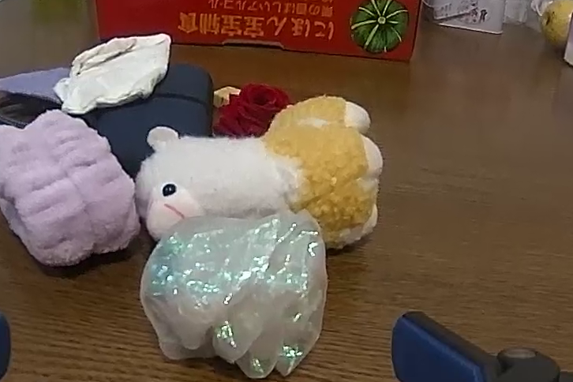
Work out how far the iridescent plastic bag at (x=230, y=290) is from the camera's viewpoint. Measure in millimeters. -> 188 millimeters
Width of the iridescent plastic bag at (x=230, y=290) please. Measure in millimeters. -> 64 millimeters
